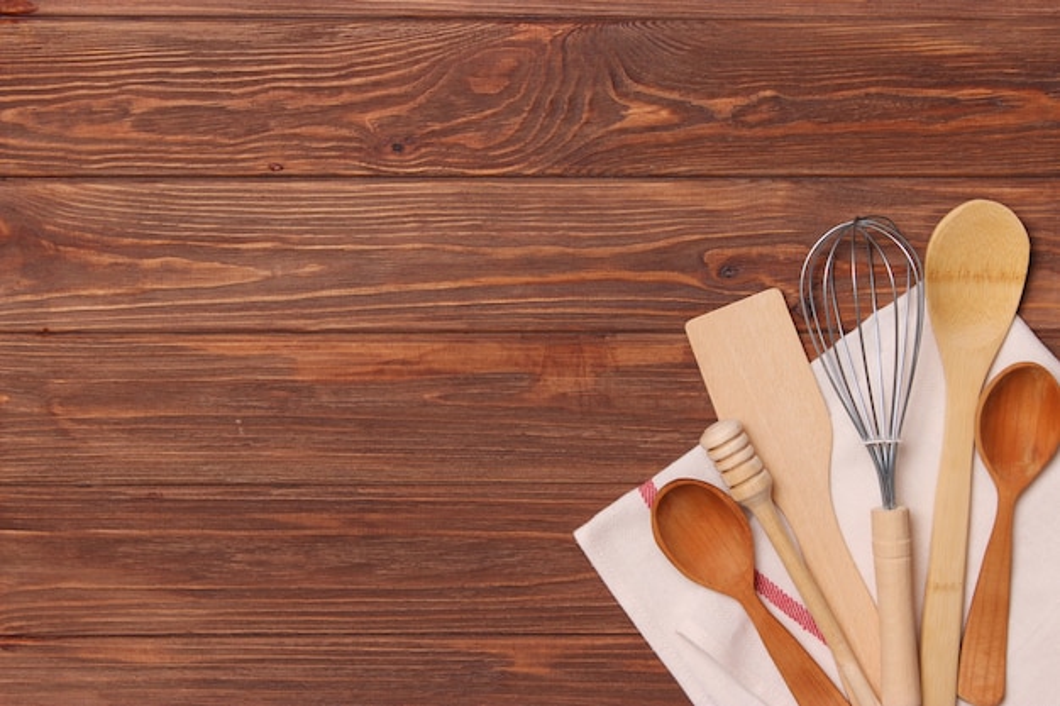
Q: Is the whisk wire loop located at (864,332) small enough across to fit a 1 in opening? Write 1 for yes and 0 for no.
A: 0
Q: how big is the whisk wire loop located at (864,332) lengthwise
Reply in plain English.
A: Along its longest axis, the whisk wire loop located at (864,332) measures 6.2 in.
